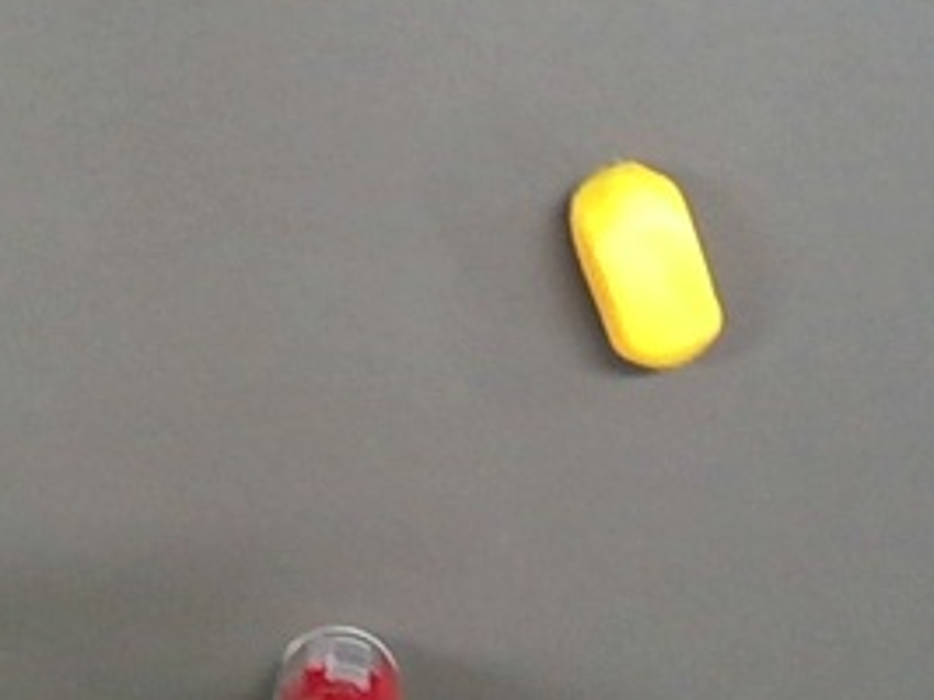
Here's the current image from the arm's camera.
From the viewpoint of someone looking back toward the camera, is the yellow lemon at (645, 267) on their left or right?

left

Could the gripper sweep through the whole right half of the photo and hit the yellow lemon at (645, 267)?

yes

